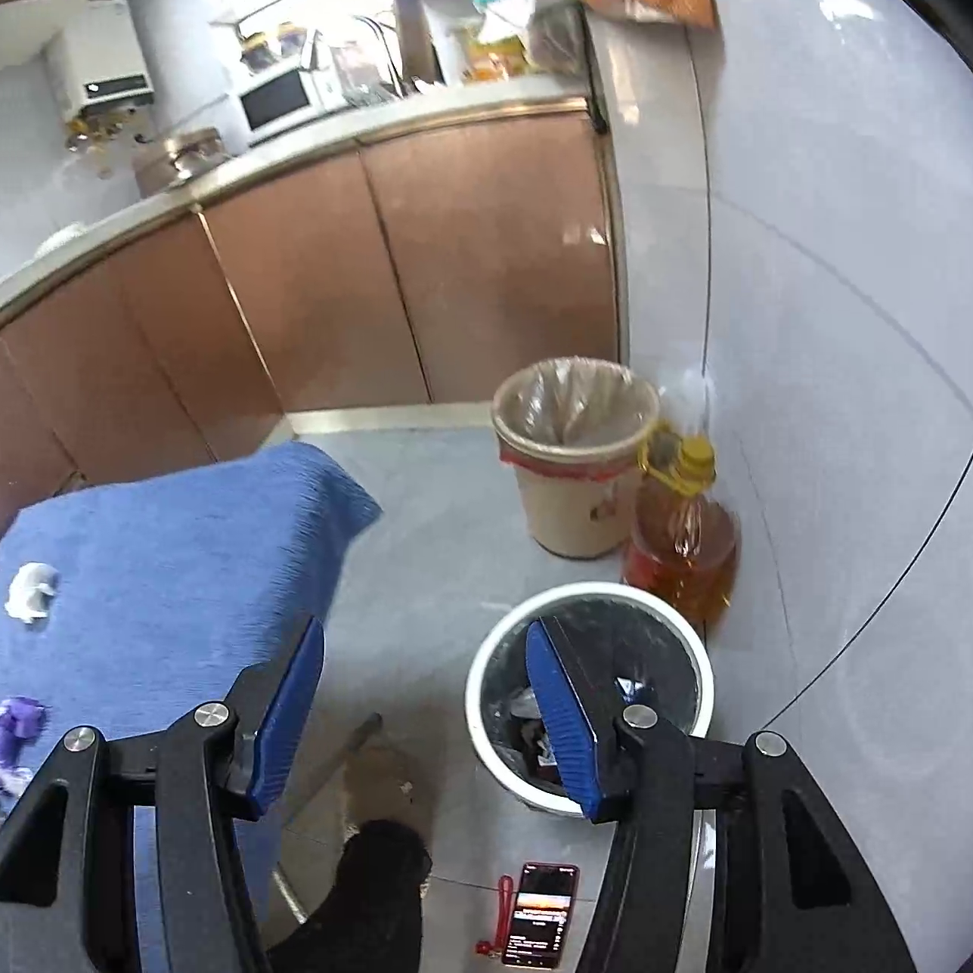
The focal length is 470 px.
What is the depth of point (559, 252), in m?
0.783
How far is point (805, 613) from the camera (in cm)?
30.4
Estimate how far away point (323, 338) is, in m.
1.072
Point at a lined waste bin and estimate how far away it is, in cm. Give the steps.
Location: (571, 422)
Opposite edges: (541, 544), (588, 358)
Size in pixels = √((588 - 541)² + (544 - 358)²) = 192 px
Physical size ≈ 34.6 cm
Depth = focal length × physical size / size in pixels = 470 × 34.6 / 192 = 84.7 cm
